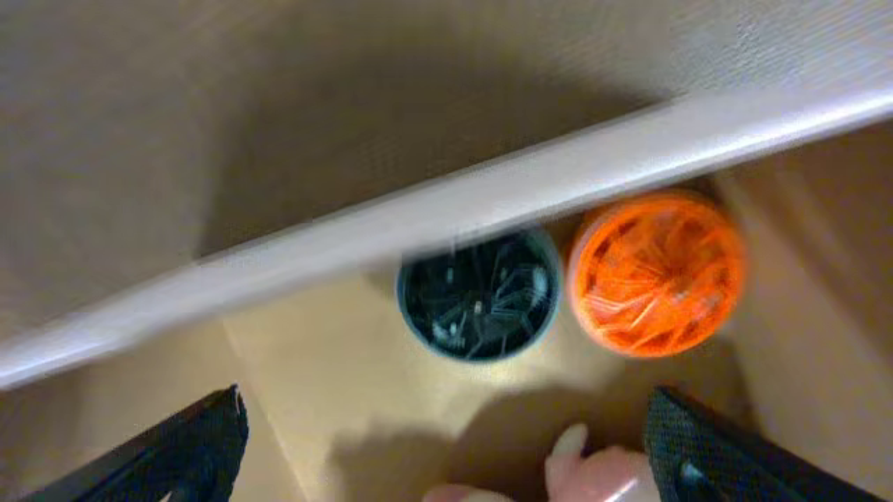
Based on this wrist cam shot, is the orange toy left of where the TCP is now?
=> Nope
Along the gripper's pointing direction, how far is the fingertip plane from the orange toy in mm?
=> 48 millimetres
